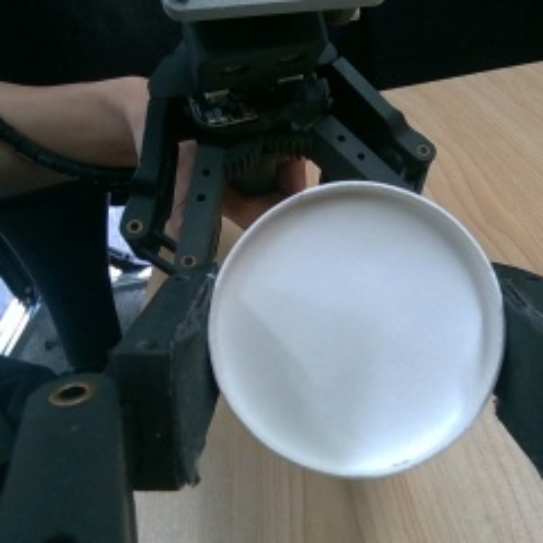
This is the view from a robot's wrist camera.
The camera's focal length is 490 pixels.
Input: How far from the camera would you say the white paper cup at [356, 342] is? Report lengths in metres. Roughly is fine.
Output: 0.09
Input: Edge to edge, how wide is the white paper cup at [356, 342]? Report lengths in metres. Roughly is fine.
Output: 0.05
